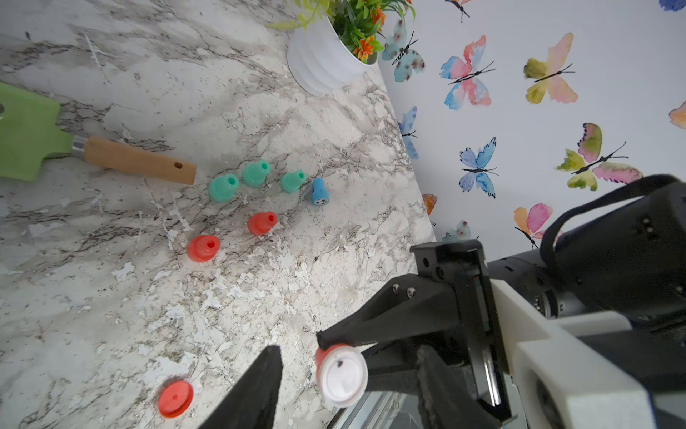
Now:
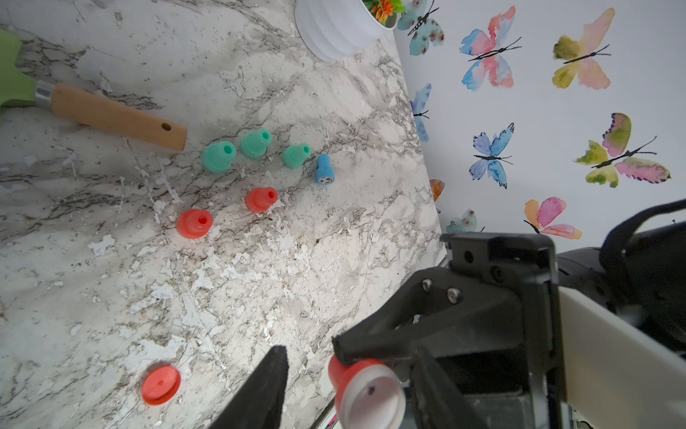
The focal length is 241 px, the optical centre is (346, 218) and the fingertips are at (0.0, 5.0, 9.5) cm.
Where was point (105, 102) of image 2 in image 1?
[126, 148]
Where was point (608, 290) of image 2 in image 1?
[547, 281]
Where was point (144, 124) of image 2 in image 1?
[158, 164]
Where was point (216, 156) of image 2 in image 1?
[221, 187]
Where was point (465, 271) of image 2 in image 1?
[425, 275]
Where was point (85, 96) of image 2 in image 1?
[110, 145]
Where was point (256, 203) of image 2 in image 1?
[257, 227]
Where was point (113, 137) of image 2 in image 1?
[133, 177]
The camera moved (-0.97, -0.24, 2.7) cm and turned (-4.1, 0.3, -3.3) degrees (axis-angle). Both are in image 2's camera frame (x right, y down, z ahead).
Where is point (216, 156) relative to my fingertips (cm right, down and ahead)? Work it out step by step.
Same point in image 1: (221, 187)
Lens distortion: small
Corrected for the turn = (221, 187) rotated by (4.1, -0.3, 3.3) degrees = (220, 162)
Shift in y = 162 - 156 = 6 px, too small to triangulate
Estimated depth ≈ 23.9 cm
Right of the camera ≈ -12.9 cm
Down from the camera ≈ -5.8 cm
Offset = (right, down, depth) - fingertips = (-12.9, -5.8, 23.9) - (0.0, 5.0, 9.5) = (-12.9, -10.8, 14.4) cm
Would closing now pinch that exact spot? no
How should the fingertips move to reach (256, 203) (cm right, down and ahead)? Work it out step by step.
Same point in image 1: (257, 227)
Lens distortion: small
Corrected for the turn = (257, 227) rotated by (4.1, -0.3, 3.3) degrees = (256, 205)
Shift in y = 205 - 203 = 2 px, too small to triangulate
Estimated depth ≈ 26.9 cm
Right of the camera ≈ -10.1 cm
Down from the camera ≈ -1.5 cm
Offset = (right, down, depth) - fingertips = (-10.1, -1.5, 26.9) - (0.0, 5.0, 9.5) = (-10.1, -6.5, 17.4) cm
Would closing now pinch that exact spot? no
